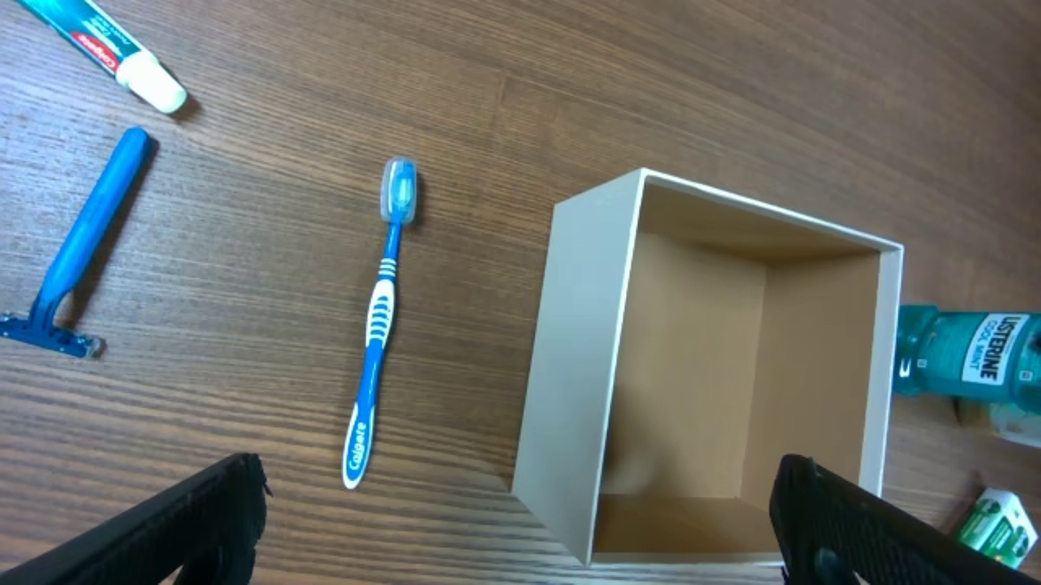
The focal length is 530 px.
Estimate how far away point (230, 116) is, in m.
0.280
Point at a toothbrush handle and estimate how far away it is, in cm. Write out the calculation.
Position in the image: (381, 303)
Opposite edges: (350, 488), (389, 259)
Apparent size = √((389 − 350)² + (488 − 259)²) = 232 px
Actual size ≈ 12.8 cm
Depth = focal length × actual size / apparent size = 530 × 12.8 / 232 = 29.2 cm
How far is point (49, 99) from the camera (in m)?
0.253
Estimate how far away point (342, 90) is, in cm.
30.0
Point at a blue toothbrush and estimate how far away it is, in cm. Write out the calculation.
Position in the image: (399, 192)
Opposite edges: (358, 483), (404, 158)
Apparent size = √((404 − 358)² + (483 − 158)²) = 328 px
Actual size ≈ 18.0 cm
Depth = focal length × actual size / apparent size = 530 × 18.0 / 328 = 29.1 cm
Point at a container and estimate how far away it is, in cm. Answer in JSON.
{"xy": [718, 327], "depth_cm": 38.4}
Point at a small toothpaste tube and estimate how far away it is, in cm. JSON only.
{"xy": [121, 47], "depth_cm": 24.5}
